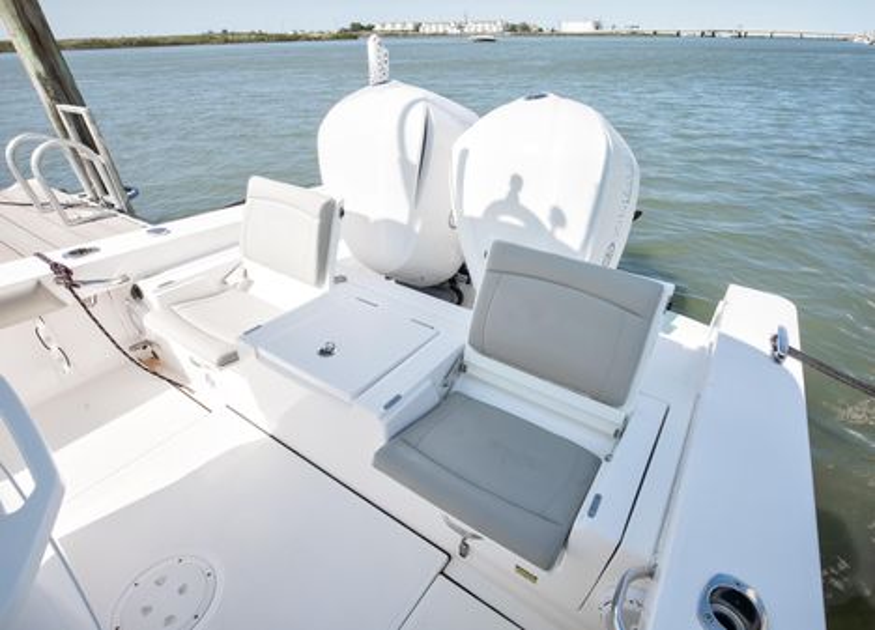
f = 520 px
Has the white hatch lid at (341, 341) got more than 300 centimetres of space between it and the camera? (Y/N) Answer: N
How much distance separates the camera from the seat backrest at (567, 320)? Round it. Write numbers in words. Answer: One hundred thirty-three centimetres
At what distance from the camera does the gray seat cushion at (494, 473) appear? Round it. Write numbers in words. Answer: One hundred twenty-five centimetres
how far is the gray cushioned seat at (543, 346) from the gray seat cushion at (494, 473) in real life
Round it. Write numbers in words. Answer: Thirty-five centimetres
